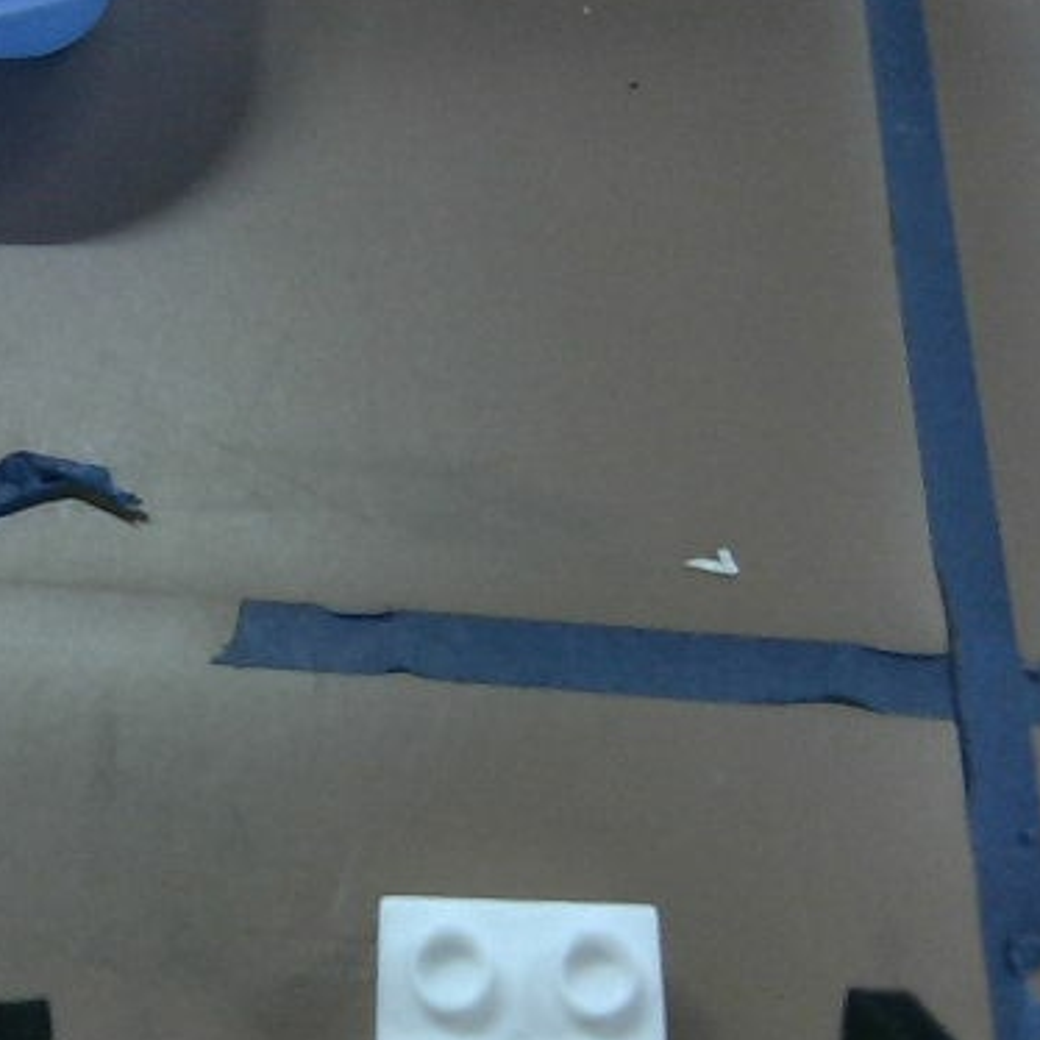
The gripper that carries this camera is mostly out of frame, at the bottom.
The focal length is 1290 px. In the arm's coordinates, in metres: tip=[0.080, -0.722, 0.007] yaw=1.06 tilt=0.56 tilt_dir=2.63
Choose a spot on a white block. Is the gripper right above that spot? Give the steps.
White block: at (521, 1008)
Spot straight below the gripper: (443, 1036)
Gap right in the picture ≈ 0.008 m
Gap up in the picture ≈ 0.000 m
Picture right, in the arm's axes = (cos(yaw), sin(yaw)) = (cos(1.06), sin(1.06)) = (0.489, 0.872)
Picture up, in the arm's axes = (-sin(yaw), cos(yaw)) = (-0.872, 0.489)
Move = gap right × picture right + gap up × picture up = 0.008 × (0.489, 0.872) + 0.000 × (-0.872, 0.489) = (0.004, 0.007) m
New position = tip + move = (0.080, -0.722) + (0.004, 0.007) = (0.084, -0.715) m
Length of the move = √(0.004² + 0.007²) = 0.008 m
Lined up (within 0.02 m)? 0.008 < 0.02, so yes
